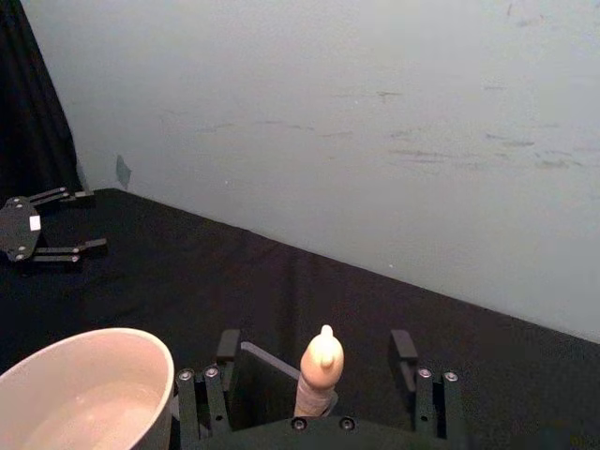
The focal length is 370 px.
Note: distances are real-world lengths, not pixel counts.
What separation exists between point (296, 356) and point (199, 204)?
39.8 cm

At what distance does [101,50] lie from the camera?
26.13 inches

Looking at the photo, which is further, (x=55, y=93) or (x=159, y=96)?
(x=55, y=93)

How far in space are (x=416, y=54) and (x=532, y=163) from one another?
5.72 inches

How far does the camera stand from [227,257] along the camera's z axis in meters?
0.523

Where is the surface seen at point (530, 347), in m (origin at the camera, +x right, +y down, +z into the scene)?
(0.215, 0.113, 0.339)

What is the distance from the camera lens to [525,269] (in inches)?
14.25

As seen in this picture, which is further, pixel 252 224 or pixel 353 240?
pixel 252 224

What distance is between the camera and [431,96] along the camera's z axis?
35.4 centimetres

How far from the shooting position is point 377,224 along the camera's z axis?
44.9cm

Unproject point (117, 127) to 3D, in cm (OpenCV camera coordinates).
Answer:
(-36.1, -19.5, 73.5)

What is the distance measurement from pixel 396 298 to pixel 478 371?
0.116 meters

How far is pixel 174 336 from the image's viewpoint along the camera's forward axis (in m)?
0.386

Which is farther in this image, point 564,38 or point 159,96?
point 159,96

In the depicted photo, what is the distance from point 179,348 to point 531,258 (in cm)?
35.8

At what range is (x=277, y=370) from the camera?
0.185 m

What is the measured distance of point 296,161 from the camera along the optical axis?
1.602ft

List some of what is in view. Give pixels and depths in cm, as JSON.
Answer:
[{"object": "handle", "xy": [321, 370], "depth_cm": 15.0}]
